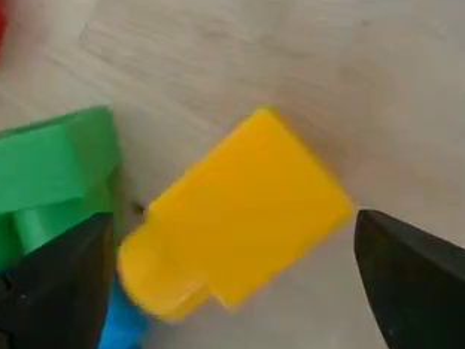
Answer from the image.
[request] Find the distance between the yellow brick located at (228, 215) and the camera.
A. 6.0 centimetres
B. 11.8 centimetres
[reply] B
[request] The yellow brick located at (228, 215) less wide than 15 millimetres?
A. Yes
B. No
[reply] B
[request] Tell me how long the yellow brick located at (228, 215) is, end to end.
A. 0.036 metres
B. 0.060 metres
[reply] B
